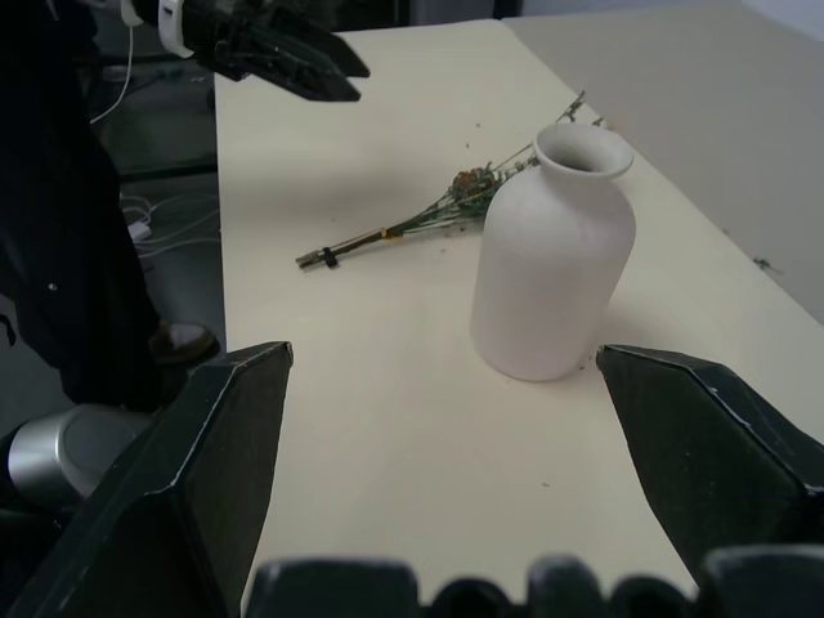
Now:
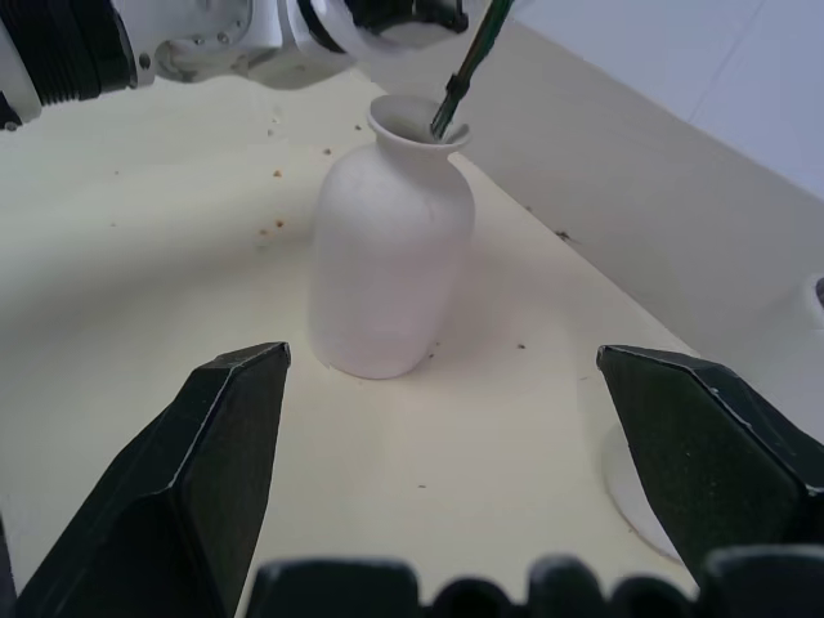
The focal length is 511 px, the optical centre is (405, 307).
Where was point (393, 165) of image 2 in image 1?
[551, 190]
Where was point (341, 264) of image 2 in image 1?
[500, 275]
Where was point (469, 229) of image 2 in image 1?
[626, 251]
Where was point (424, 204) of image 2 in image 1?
[578, 226]
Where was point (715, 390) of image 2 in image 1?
on the gripper
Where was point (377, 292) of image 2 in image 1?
[530, 303]
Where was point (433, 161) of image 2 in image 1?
[589, 187]
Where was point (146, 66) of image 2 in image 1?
moved
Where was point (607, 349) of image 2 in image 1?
on the gripper
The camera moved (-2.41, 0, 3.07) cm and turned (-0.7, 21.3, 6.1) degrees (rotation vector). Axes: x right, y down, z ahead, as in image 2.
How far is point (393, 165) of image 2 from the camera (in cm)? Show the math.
Match in image 1: (551, 190)
Lens distortion: small
Without the rotation = (551, 190) rotated by (0.7, -21.3, -6.1) degrees = (344, 183)
Parallax in x = 344 - 393 = -49 px
Pixels from centre = 344 - 405 = -61 px
Depth = (focal length · move right - pixels from centre · move ahead) / parallax = (511 · (-2.41) - (-61) · 3.07) / (-49) = (-1231.51 - (-187.27)) / (-49) = -1044.24 / (-49) = 21.3 cm
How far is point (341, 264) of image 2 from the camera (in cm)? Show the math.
Match in image 1: (500, 275)
Lens distortion: small
Without the rotation = (500, 275) rotated by (0.7, -21.3, -6.1) degrees = (304, 269)
Parallax in x = 304 - 341 = -37 px
Pixels from centre = 304 - 405 = -101 px
Depth = (focal length · move right - pixels from centre · move ahead) / parallax = (511 · (-2.41) - (-101) · 3.07) / (-37) = (-1231.51 - (-310.07)) / (-37) = -921.44 / (-37) = 24.9 cm
